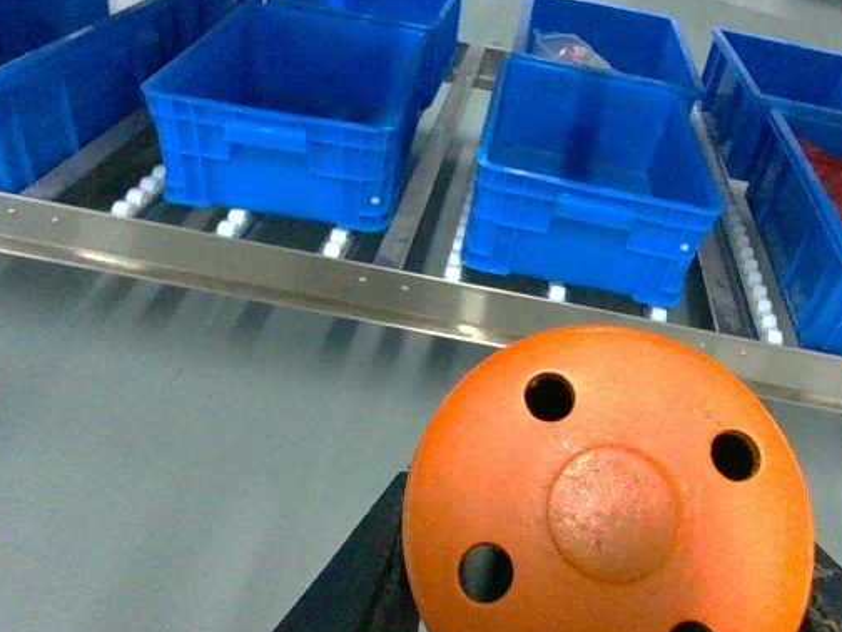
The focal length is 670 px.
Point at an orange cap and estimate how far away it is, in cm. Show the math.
Position in the image: (610, 510)
Endpoints: (405, 514), (811, 514)
Size in the image = 811 − 405 = 406 px
Actual size ≈ 4.5 cm
Depth = focal length × actual size / size in the image = 670 × 4.5 / 406 = 7.4 cm
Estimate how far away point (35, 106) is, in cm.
86.7
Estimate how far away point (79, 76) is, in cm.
94.3
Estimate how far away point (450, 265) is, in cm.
95.7
